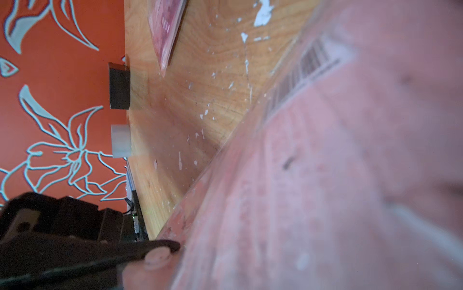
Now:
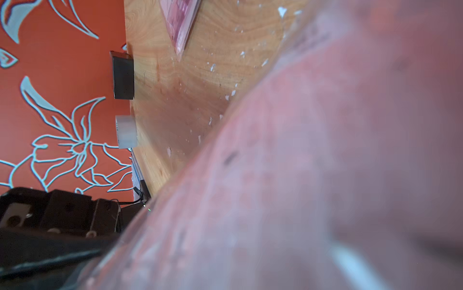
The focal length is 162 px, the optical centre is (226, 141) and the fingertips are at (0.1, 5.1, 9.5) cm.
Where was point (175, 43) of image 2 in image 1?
[160, 60]
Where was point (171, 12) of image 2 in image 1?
[156, 30]
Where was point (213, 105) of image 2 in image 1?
[190, 123]
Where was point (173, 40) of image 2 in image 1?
[159, 56]
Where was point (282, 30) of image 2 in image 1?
[245, 55]
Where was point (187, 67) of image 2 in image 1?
[171, 83]
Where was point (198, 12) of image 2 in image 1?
[179, 31]
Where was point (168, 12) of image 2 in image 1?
[154, 30]
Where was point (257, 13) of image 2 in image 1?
[225, 37]
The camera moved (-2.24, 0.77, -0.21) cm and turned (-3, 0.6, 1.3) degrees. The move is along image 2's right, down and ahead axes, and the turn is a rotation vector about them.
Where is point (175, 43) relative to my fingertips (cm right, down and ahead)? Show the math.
In image 1: (160, 60)
Lens distortion: small
With the camera's turn undone = (160, 60) rotated by (3, -0.6, -1.3) degrees = (154, 50)
Disparity in x = 154 - 175 = -21 px
Pixels from centre = 154 - 226 = -72 px
Depth = (focal length × move right - pixels from centre × move ahead) / disparity = (162 × (-2.24) - (-72) × (-0.21)) / (-21) = (-362.88 - 15.12) / (-21) = -378 / (-21) = 18.0 cm
Right of the camera ≈ -5.6 cm
Down from the camera ≈ -10.1 cm
From the fingertips = (right, down, depth) - fingertips = (-5.6, -10.1, 18.0) - (0.1, 5.1, 9.5) = (-5.7, -15.2, 8.5) cm
If I closed now, would that point be between the fingertips? no
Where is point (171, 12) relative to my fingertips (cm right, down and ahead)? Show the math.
In image 1: (156, 30)
Lens distortion: small
With the camera's turn undone = (156, 30) rotated by (3, -0.6, -1.3) degrees = (149, 18)
Disparity in x = 149 - 171 = -22 px
Pixels from centre = 149 - 226 = -77 px
Depth = (focal length × move right - pixels from centre × move ahead) / disparity = (162 × (-2.24) - (-77) × (-0.21)) / (-22) = (-362.88 - 16.17) / (-22) = -379.05 / (-22) = 17.2 cm
Right of the camera ≈ -5.9 cm
Down from the camera ≈ -12.7 cm
From the fingertips = (right, down, depth) - fingertips = (-5.9, -12.7, 17.2) - (0.1, 5.1, 9.5) = (-6.0, -17.8, 7.7) cm
If I closed now, would that point be between the fingertips? no
